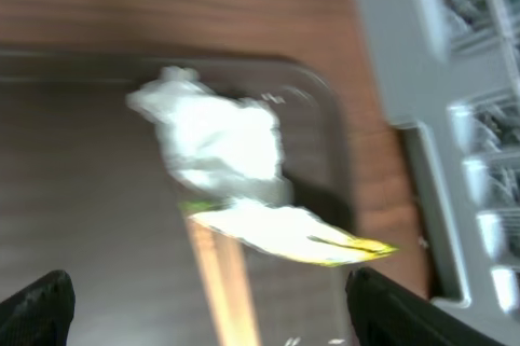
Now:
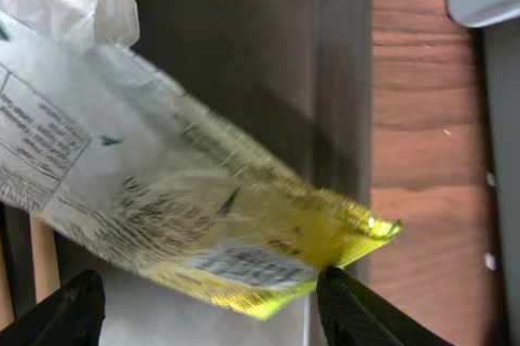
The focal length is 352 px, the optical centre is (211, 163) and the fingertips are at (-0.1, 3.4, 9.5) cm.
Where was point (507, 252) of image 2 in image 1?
[433, 241]
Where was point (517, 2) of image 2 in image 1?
[412, 120]
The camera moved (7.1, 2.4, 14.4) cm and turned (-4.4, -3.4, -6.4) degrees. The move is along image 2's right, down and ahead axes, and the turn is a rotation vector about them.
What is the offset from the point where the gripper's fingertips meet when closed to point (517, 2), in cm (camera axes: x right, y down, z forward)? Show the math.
Match in image 1: (412, 120)
Lens distortion: small
With the camera's turn undone = (412, 120) rotated by (4.4, 3.4, 6.4) degrees = (448, 115)
Shift in y = 115 - 2 = 113 px
Pixels from centre = 115 - 163 = -48 px
Depth = (focal length × move down - pixels from centre × move ahead) / shift = (352 × 2.4 - (-48) × 14.4) / 113 = (844.8 - (-691.2)) / 113 = 1536 / 113 = 13.6 cm
Right of the camera ≈ 12.0 cm
Down from the camera ≈ -6.3 cm
Offset = (right, down, depth) - fingertips = (12.0, -6.3, 13.6) - (-0.1, 3.4, 9.5) = (12.1, -9.7, 4.1) cm
Is that point where the fingertips would close? no
